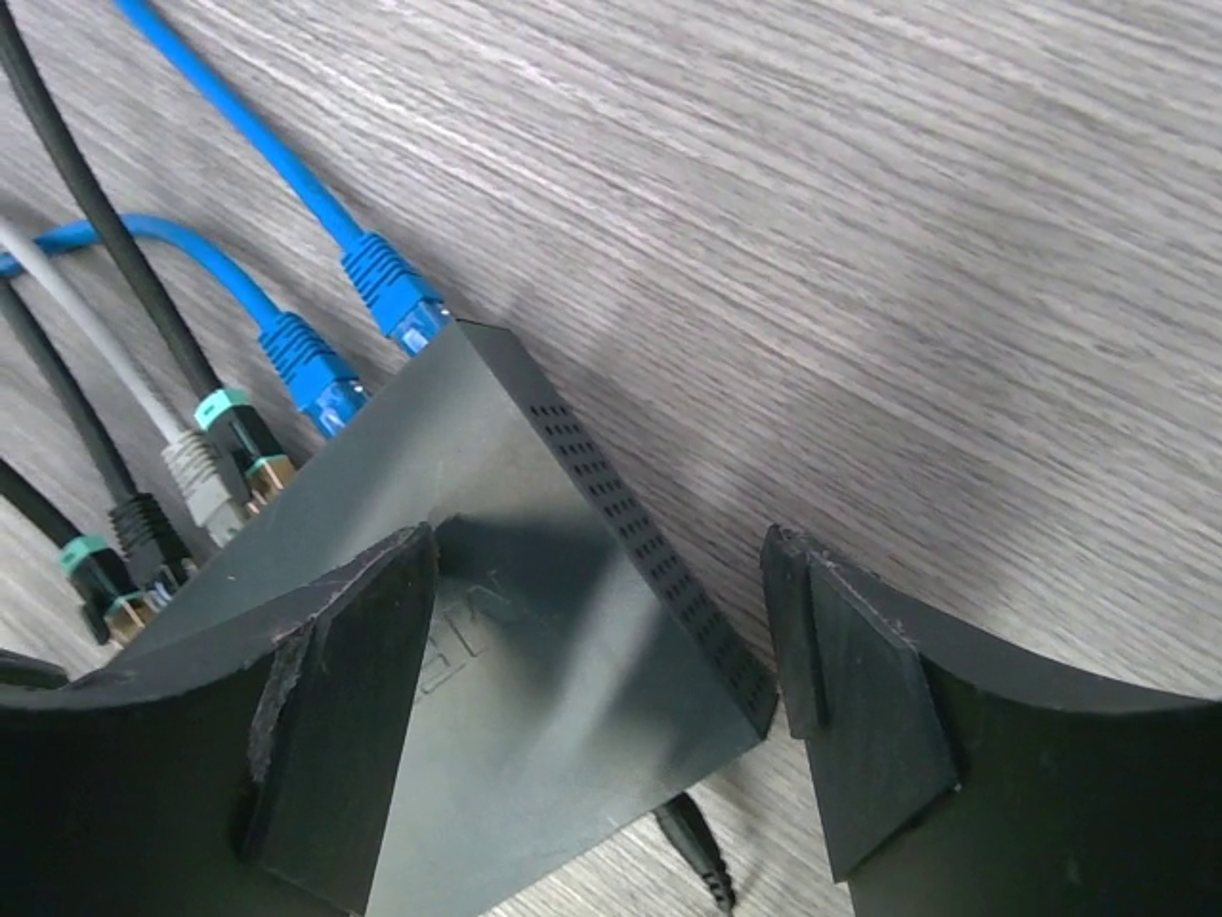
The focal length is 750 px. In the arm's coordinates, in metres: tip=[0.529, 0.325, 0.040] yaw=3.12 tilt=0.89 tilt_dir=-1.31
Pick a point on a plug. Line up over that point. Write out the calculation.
Plug: at (405, 304)
Where the gripper would land: (599, 547)
Error right in the picture ≈ -0.045 m
Error up in the picture ≈ 0.050 m
Picture right, in the arm's axes = (cos(yaw), sin(yaw)) = (cos(3.12), sin(3.12)) = (-1.000, 0.022)
Picture up, in the arm's axes = (-sin(yaw), cos(yaw)) = (-0.022, -1.000)
Move = error right × picture right + error up × picture up = -0.045 × (-1.000, 0.022) + 0.050 × (-0.022, -1.000) = (0.044, -0.051) m
New position = tip + move = (0.529, 0.325) + (0.044, -0.051) = (0.573, 0.274) m
Distance to move = √(0.044² + (-0.051)²) = 0.067 m
Lined up already (within 0.02 m)? 0.067 ≥ 0.02, so no
